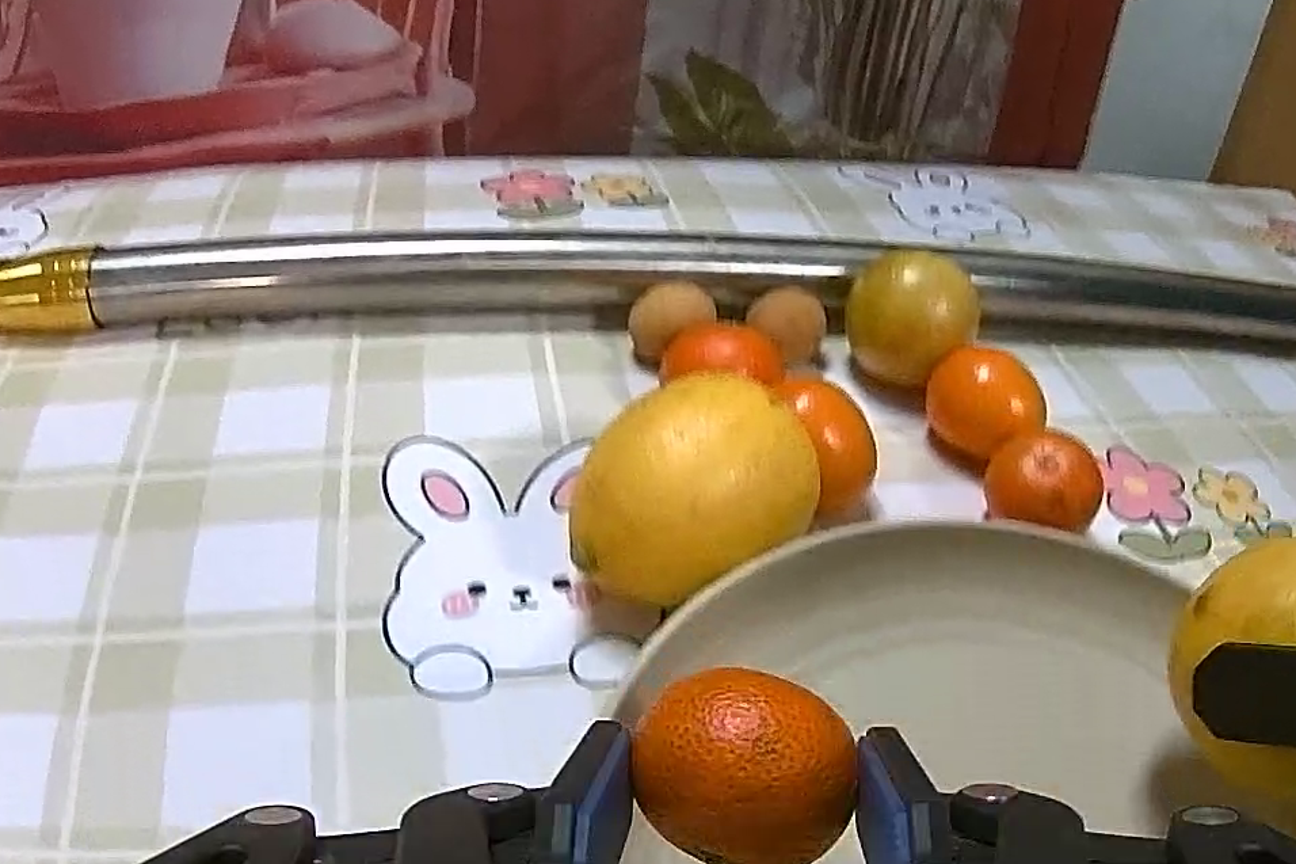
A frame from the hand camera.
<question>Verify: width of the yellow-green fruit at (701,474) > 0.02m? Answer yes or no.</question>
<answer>Yes</answer>
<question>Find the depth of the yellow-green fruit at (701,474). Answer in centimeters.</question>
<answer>Approximately 22.3cm</answer>
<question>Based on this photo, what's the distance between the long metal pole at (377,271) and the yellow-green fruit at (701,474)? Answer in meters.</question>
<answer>Approximately 0.155m</answer>
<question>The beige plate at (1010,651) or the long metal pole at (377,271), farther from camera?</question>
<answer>The long metal pole</answer>
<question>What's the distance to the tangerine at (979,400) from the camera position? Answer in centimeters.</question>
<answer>Approximately 29.4cm</answer>
